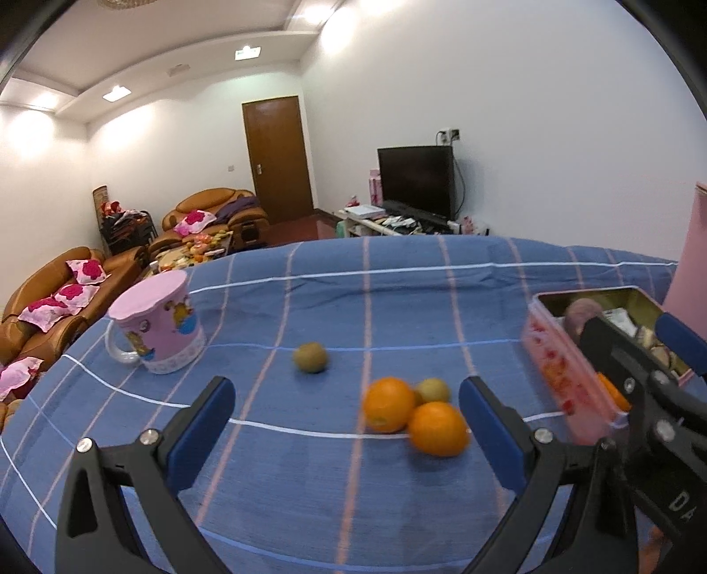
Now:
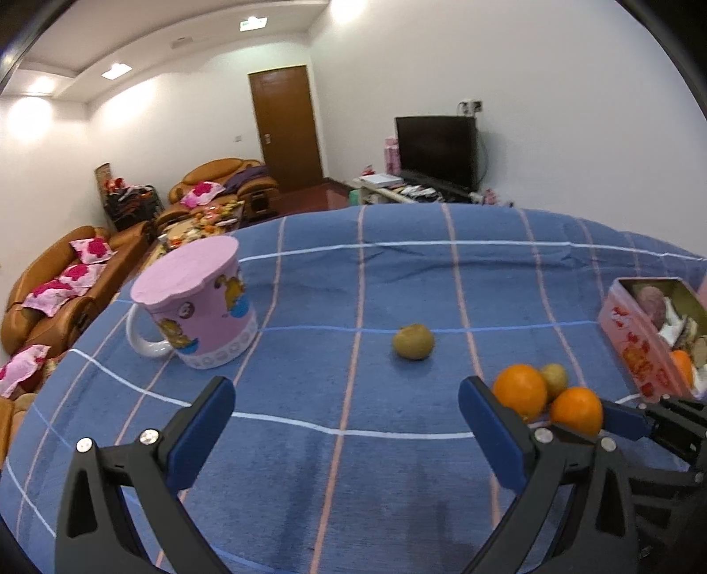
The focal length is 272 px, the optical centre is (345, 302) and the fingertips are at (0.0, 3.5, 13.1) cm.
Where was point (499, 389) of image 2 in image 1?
[367, 399]
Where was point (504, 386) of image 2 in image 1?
[371, 396]
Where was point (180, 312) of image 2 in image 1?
[141, 327]
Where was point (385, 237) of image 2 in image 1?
[308, 270]
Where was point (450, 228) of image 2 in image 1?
[365, 259]
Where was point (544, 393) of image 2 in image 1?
[408, 404]
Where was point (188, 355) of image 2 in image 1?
[148, 362]
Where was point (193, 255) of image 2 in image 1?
[153, 284]
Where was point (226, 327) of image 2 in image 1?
[175, 341]
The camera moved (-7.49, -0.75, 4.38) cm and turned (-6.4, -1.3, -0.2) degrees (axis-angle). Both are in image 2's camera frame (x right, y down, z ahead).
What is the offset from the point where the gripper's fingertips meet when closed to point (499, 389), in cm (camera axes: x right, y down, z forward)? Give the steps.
Same point in image 1: (367, 399)
Lens distortion: too large to triangulate
Depth by eye ≈ 13.6 cm
Right of the camera ≈ 9.1 cm
Down from the camera ≈ 5.2 cm
Offset = (right, down, depth) - fingertips = (9.1, 5.2, 13.6) - (0.0, 3.5, 13.1) = (9.1, 1.7, 0.5) cm
Between the fingers? no
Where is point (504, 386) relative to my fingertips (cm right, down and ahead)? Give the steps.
Same point in image 1: (371, 396)
Lens distortion: too large to triangulate
Depth by eye ≈ 13.4 cm
Right of the camera ≈ 9.4 cm
Down from the camera ≈ 5.0 cm
Offset = (right, down, depth) - fingertips = (9.4, 5.0, 13.4) - (0.0, 3.5, 13.1) = (9.4, 1.5, 0.3) cm
Between the fingers? no
